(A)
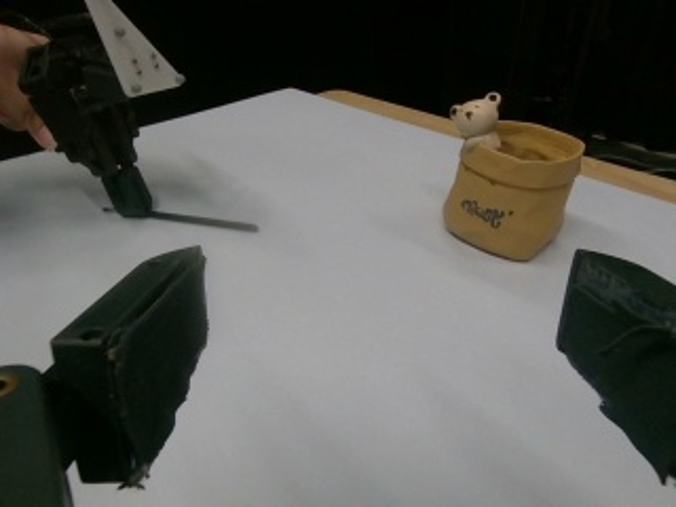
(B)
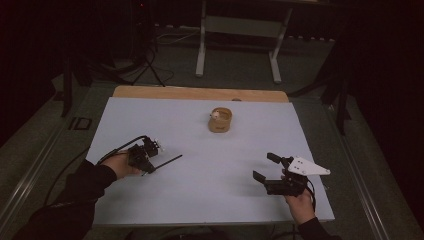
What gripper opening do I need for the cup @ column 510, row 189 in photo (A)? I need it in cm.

7.6 centimetres.

